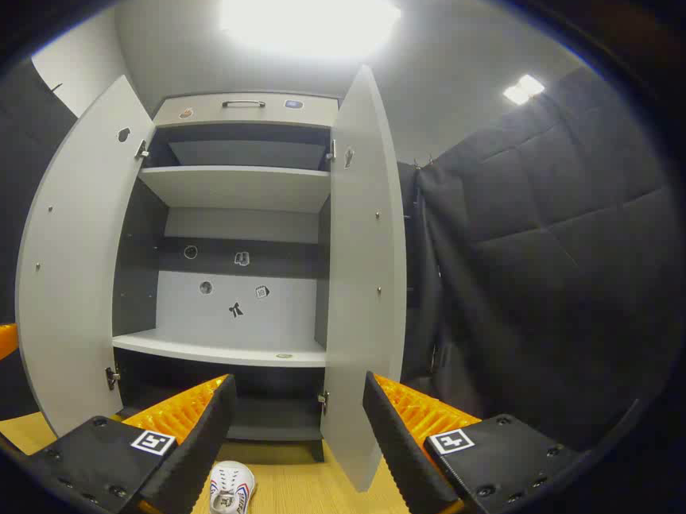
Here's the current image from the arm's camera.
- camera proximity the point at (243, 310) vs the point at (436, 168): point at (243, 310)
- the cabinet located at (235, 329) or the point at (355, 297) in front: point at (355, 297)
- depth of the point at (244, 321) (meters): 0.671
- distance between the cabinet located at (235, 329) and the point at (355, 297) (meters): 0.485
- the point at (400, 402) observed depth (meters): 0.107
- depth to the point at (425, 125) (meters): 1.375
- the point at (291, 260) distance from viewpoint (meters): 0.753
